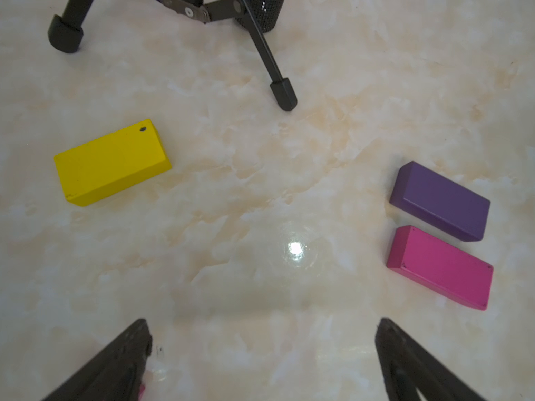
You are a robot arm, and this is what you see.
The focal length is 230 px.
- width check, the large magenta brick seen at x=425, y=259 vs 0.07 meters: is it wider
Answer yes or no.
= No
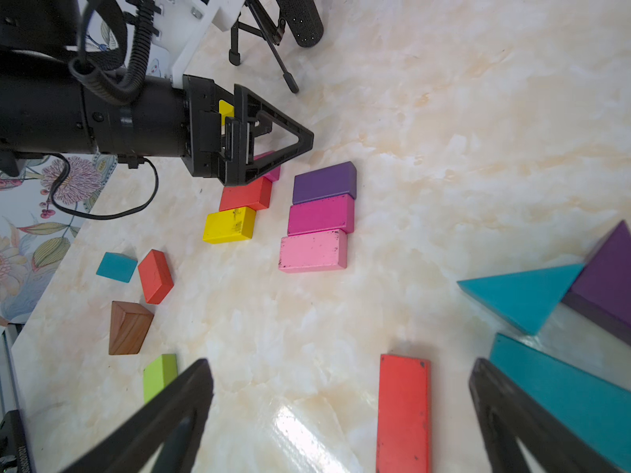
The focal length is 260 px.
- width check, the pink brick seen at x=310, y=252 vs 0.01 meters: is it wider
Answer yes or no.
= Yes
